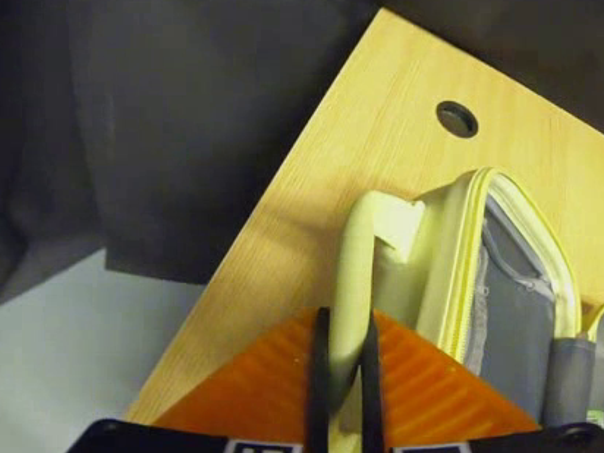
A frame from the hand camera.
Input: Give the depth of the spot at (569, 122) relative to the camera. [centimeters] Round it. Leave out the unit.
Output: 58
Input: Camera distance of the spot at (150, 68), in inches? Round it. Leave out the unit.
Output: 25
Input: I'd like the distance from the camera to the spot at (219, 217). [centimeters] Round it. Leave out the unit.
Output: 97
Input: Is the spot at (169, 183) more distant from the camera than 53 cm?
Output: yes
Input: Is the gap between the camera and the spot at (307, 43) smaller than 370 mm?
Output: no
